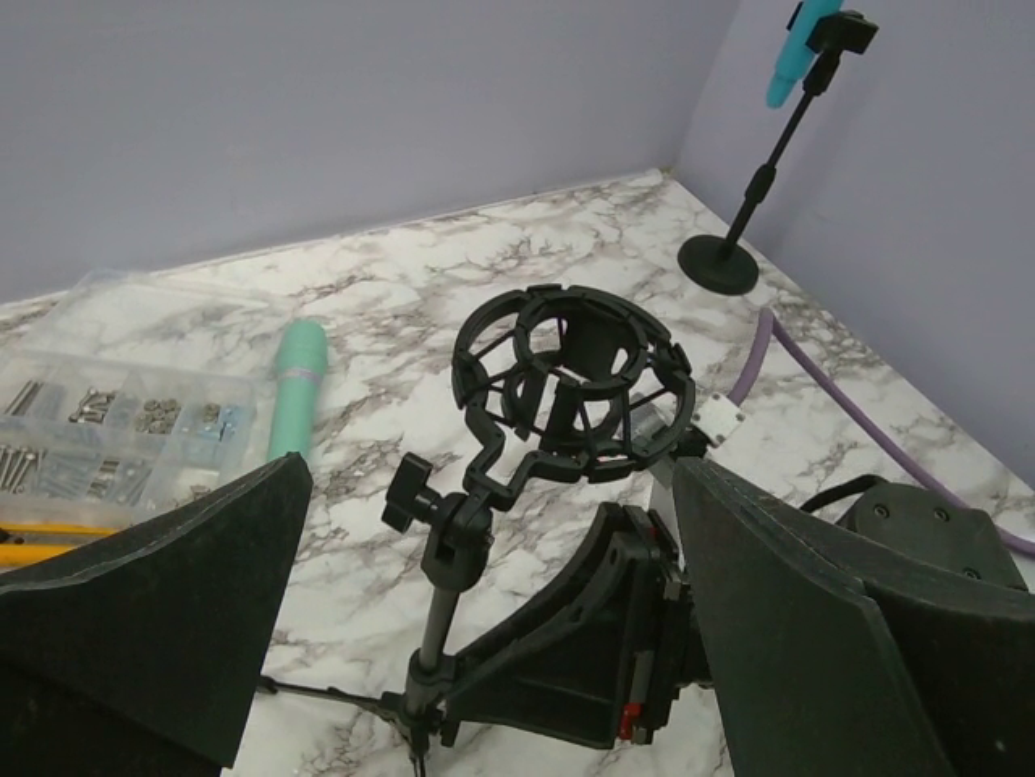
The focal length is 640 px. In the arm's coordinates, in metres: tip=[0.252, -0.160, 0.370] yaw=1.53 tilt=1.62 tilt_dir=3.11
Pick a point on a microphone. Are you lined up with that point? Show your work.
Microphone: at (296, 389)
Spot straight below the gripper: below the image
Gap right in the image ~ -0.135 m
Gap up in the image ~ 0.286 m
Image right, in the arm's axes = (cos(yaw), sin(yaw)) = (cos(1.53), sin(1.53)) = (0.041, 0.999)
Image up, in the arm's axes = (-sin(yaw), cos(yaw)) = (-0.999, 0.041)
Move = gap right * image right + gap up * image up = -0.135 * (0.041, 0.999) + 0.286 * (-0.999, 0.041) = (-0.291, -0.123) m
Goal = tip + move = (0.252, -0.160) + (-0.291, -0.123) = (-0.039, -0.283) m
Distance to move = sqrt((-0.291)**2 + (-0.123)**2) = 0.316 m
Lined up (within 0.02 m)? 0.316 >= 0.02, so no
